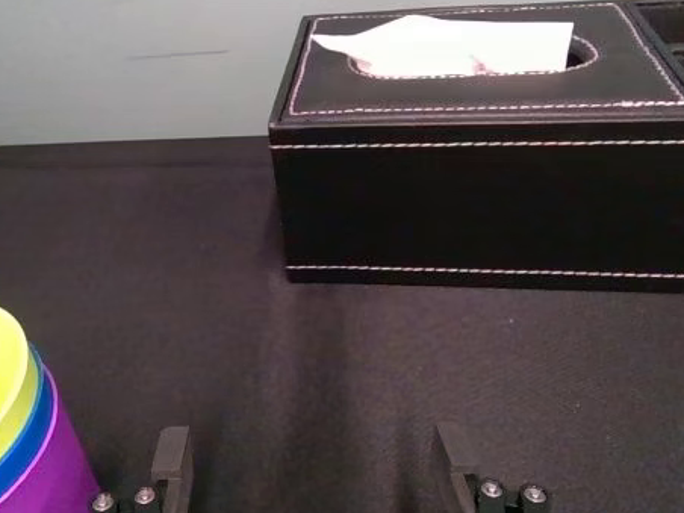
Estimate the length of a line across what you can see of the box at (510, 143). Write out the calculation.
Physical span ~ 14.6 cm
Opposite edges: (510, 6), (510, 285)
Span in the image = 285 - 6 = 279 px
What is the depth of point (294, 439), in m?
0.252
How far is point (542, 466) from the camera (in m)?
0.230
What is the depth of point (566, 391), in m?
0.253
